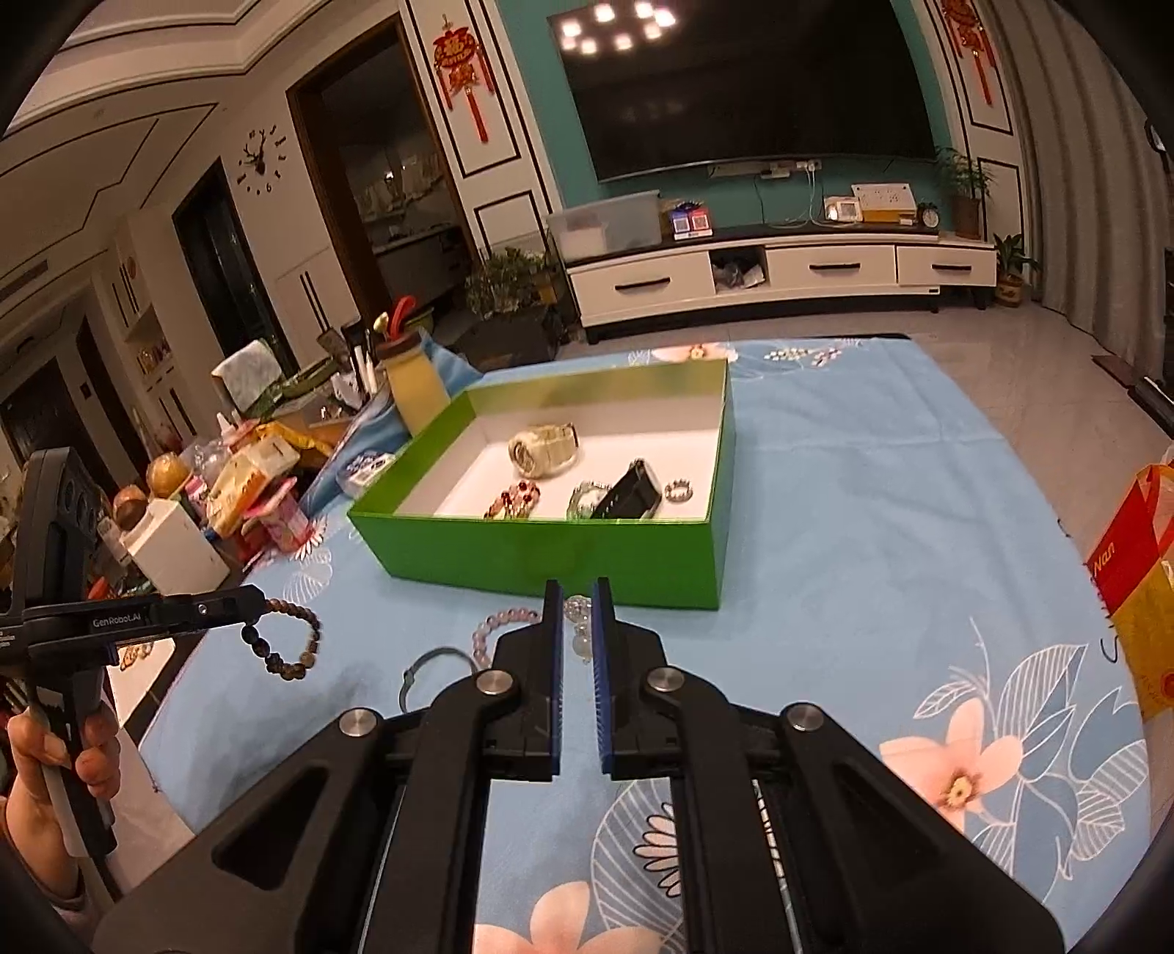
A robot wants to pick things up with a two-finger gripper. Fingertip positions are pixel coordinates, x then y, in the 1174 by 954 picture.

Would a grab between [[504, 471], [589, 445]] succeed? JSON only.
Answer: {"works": true}

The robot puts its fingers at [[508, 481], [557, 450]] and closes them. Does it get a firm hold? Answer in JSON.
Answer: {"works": true}

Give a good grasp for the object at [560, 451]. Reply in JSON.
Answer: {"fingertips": [[506, 464], [583, 457]]}

